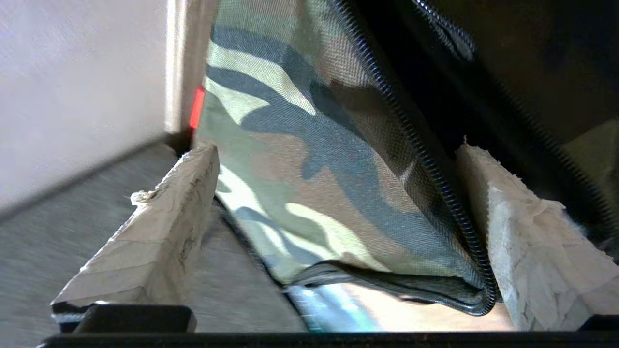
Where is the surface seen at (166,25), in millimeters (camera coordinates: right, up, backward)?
(-217, 223, -459)

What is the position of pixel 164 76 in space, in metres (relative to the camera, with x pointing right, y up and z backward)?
(-0.270, 0.180, -0.566)

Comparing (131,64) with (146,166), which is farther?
(146,166)

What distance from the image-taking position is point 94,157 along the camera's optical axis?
0.651 m

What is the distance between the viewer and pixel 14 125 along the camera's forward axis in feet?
1.417

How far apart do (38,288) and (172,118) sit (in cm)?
41.3

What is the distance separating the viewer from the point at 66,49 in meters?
0.384

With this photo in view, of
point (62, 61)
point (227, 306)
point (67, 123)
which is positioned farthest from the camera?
point (227, 306)

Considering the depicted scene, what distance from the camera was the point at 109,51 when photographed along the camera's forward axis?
0.432 metres

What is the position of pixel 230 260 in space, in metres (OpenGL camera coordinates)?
(-0.190, -0.201, -0.728)

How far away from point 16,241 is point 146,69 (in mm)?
401

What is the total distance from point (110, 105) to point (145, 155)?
184 millimetres

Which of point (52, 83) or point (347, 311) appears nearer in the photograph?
point (52, 83)

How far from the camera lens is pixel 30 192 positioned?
1.943 feet

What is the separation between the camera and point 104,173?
0.657 meters

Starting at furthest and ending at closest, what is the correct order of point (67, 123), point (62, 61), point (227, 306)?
1. point (227, 306)
2. point (67, 123)
3. point (62, 61)

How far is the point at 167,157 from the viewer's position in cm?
72.0

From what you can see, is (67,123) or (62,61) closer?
(62,61)

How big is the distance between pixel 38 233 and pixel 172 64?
1.343ft

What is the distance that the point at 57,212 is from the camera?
1.970 feet

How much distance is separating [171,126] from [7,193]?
327 mm

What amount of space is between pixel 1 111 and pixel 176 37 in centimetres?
24.8

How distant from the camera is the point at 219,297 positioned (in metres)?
0.691
